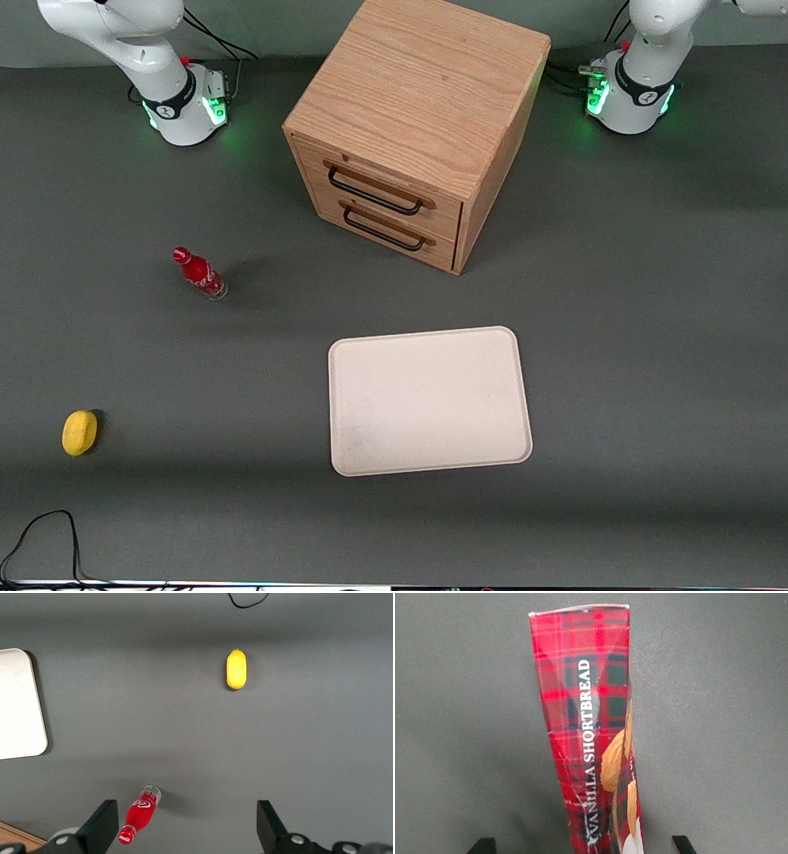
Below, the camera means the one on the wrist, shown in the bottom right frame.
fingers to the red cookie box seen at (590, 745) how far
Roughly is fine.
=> About 3 in from the red cookie box seen at (590, 745).
